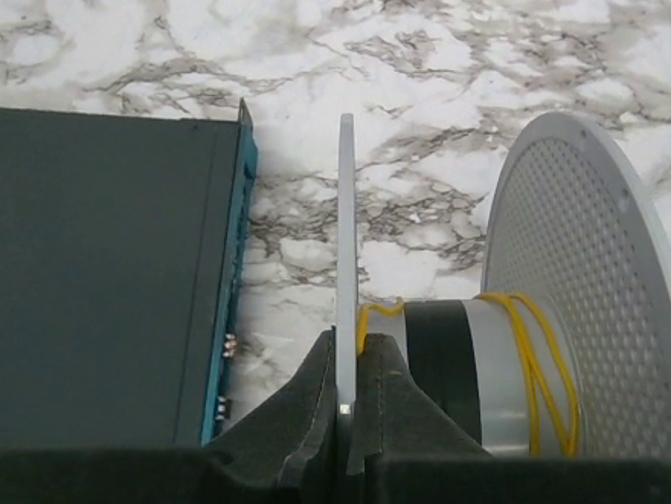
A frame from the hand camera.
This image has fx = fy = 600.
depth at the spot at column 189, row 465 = 35 mm
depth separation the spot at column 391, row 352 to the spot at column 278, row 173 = 328 mm
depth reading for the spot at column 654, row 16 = 474 mm
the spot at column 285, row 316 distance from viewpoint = 425 mm
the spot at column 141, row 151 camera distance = 415 mm
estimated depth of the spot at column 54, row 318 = 390 mm
